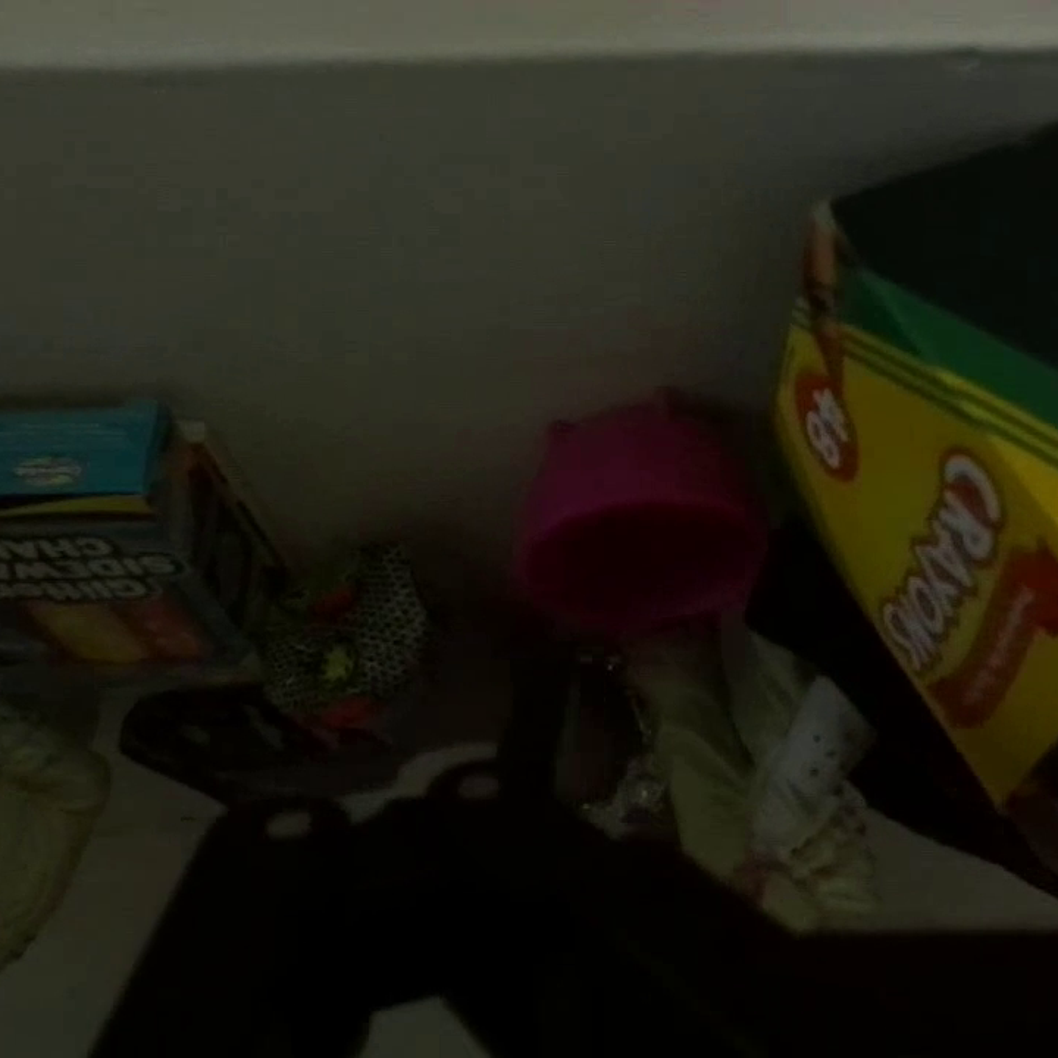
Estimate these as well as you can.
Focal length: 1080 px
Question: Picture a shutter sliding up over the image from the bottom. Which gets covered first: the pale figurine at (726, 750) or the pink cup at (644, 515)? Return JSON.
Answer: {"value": "the pale figurine"}

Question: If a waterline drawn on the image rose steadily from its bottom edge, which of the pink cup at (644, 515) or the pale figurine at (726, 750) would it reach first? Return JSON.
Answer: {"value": "the pale figurine"}

